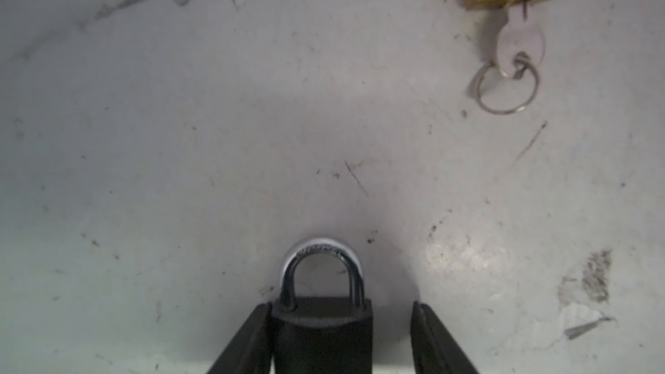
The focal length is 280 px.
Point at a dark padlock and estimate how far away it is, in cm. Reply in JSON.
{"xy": [322, 329], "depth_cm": 8.2}
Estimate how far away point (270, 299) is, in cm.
9.6
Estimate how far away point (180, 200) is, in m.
0.090
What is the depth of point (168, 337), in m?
0.099
